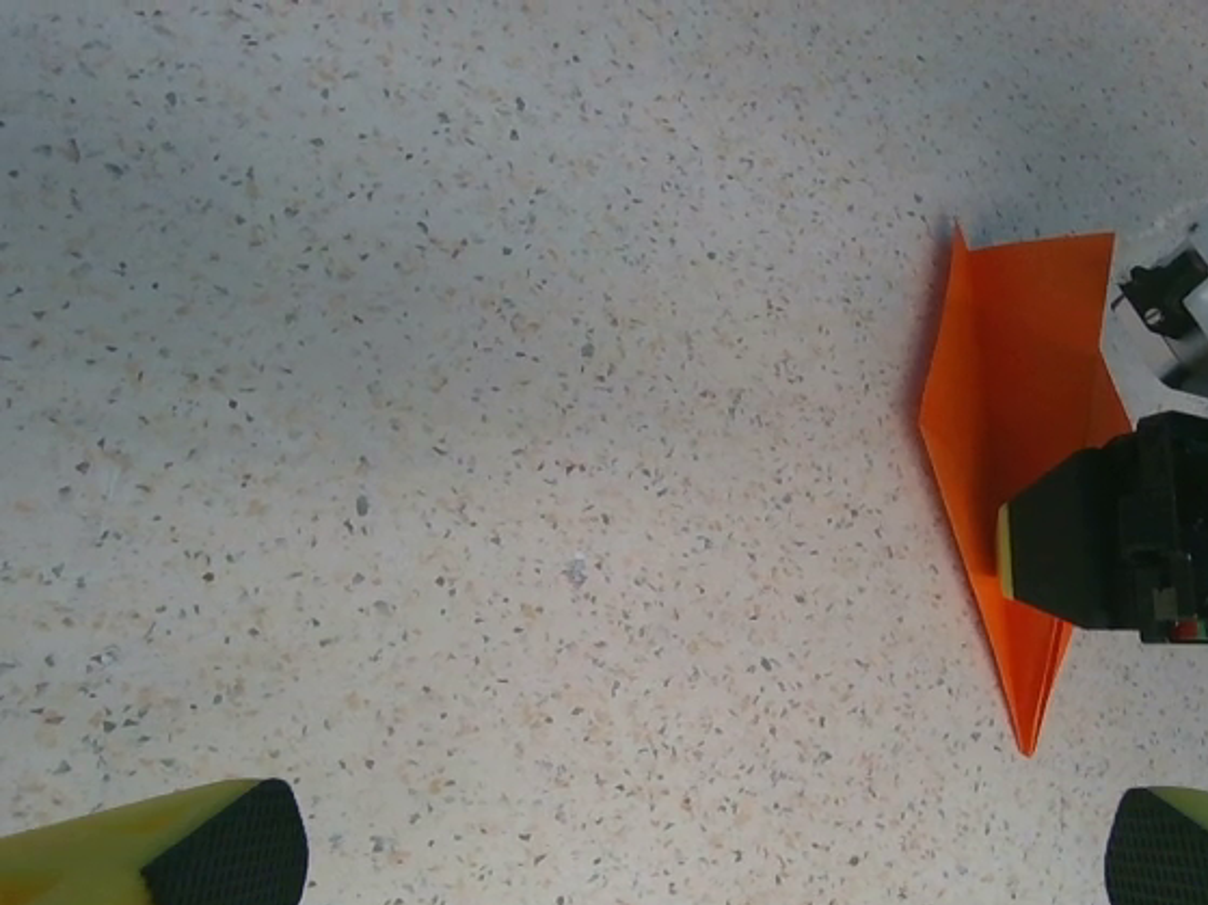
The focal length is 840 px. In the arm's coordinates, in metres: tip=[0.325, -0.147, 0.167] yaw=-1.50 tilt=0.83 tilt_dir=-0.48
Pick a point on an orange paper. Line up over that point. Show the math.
Orange paper: pixel (1021, 394)
Spot straight below the gripper: (422, 747)
Offset right in the picture: about 0.218 m
Offset up in the picture: about 0.132 m
Picture right, in the arm's axes = (cos(yaw), sin(yaw)) = (cos(-1.50), sin(-1.50)) = (0.071, -0.997)
Picture up, in the arm's axes = (-sin(yaw), cos(yaw)) = (0.997, 0.071)
Move = offset right * picture right + offset up * picture up = 0.218 * (0.071, -0.997) + 0.132 * (0.997, 0.071) = (0.147, -0.208) m
Goal = tip + move = (0.325, -0.147) + (0.147, -0.208) = (0.472, -0.355) m
Length of the move = sqrt(0.147^2 + (-0.208)^2) = 0.255 m
Already lined up (within 0.02 m)? 0.255 >= 0.02, so no
